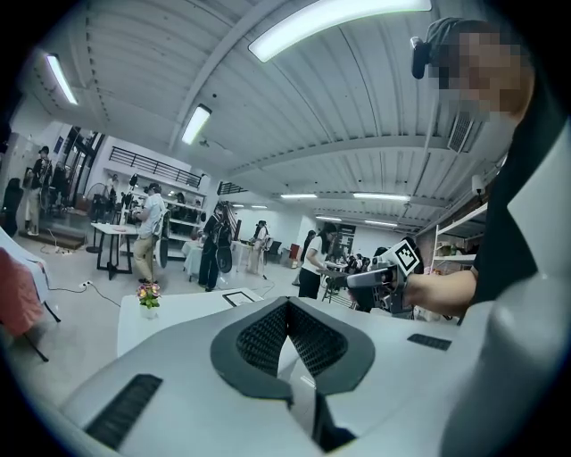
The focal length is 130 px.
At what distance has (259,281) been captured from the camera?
10.666 ft

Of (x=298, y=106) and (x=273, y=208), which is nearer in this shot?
(x=298, y=106)

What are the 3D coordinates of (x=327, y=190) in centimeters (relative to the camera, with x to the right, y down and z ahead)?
(129.8, -117.3, 386.8)

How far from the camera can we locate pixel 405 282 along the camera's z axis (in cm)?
22.6

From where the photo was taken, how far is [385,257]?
0.903 ft

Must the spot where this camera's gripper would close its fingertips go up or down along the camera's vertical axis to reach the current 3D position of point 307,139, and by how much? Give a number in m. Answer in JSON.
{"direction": "up", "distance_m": 1.598}

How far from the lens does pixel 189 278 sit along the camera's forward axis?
2.201 metres

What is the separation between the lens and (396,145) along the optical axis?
1.316m

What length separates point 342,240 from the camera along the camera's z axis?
189.52 inches

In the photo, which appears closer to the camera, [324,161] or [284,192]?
[324,161]

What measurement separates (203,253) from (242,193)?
12.364ft

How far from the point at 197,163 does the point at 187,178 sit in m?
6.122

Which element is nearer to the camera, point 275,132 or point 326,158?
point 275,132

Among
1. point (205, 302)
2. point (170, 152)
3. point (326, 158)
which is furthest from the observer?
point (170, 152)

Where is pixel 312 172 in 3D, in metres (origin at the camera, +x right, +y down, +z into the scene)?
(0.686, -1.396, 3.127)

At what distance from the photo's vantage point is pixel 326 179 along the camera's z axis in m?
3.293

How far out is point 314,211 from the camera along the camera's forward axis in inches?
205.05

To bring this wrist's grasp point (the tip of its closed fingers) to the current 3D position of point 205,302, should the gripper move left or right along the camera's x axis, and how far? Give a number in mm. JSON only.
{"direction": "left", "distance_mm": 457}

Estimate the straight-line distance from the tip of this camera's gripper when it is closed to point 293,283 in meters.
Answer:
3.834

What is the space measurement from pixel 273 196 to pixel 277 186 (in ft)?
1.924

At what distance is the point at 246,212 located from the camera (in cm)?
582.0

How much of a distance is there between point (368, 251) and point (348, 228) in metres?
1.238

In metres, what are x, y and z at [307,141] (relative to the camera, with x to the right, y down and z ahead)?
(0.396, -1.545, 2.101)

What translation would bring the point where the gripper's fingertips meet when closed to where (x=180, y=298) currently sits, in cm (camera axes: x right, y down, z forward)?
(-58.3, 32.9, 47.7)

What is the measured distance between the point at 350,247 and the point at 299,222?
2.128m

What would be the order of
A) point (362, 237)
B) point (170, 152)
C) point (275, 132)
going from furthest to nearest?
point (362, 237) > point (170, 152) > point (275, 132)

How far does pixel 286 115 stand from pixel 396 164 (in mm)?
2061
